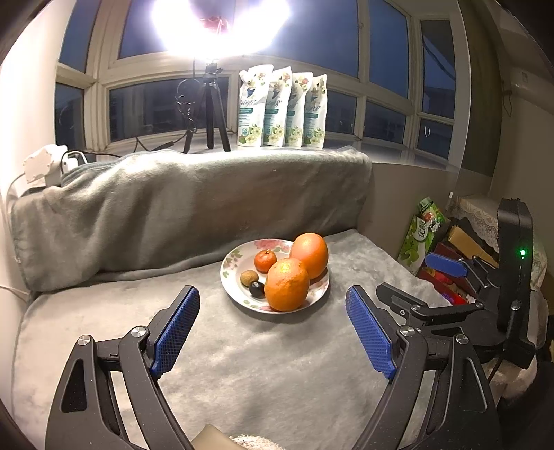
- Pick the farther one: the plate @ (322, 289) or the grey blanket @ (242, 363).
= plate
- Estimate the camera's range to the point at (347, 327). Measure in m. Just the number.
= 0.273
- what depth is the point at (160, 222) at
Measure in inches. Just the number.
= 12.7
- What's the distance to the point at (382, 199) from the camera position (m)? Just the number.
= 0.561
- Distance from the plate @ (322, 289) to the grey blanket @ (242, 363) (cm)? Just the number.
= 16.2
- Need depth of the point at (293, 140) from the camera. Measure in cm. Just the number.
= 55.4
